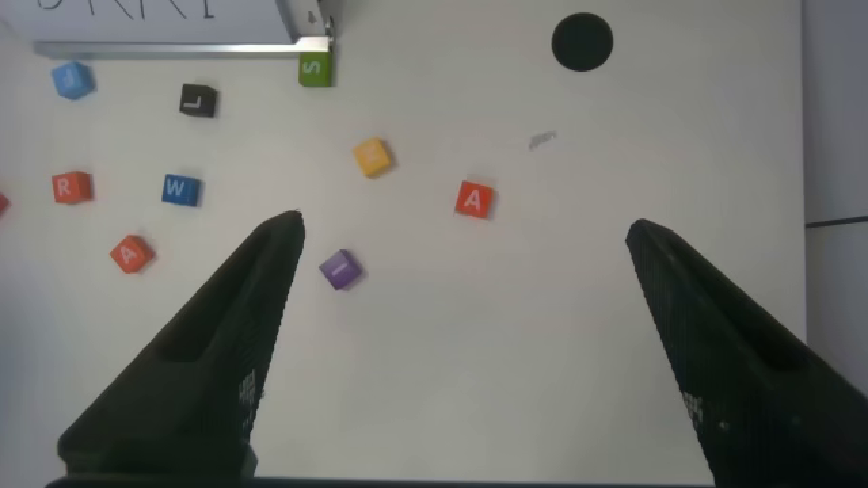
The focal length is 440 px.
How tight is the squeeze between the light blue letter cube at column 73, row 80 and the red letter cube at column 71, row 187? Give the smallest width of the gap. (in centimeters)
8.1 centimeters
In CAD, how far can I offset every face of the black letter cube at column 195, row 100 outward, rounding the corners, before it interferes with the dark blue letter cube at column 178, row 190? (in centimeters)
6.3 centimeters
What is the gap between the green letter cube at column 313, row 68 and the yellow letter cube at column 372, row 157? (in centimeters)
7.1 centimeters
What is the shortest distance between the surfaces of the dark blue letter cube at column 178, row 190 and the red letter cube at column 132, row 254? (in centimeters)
4.9 centimeters
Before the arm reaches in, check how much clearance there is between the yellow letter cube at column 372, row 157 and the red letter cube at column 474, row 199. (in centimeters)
7.3 centimeters
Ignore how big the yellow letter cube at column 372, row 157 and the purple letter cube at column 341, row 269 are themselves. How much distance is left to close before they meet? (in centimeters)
7.6 centimeters
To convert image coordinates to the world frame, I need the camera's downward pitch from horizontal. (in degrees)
85 degrees
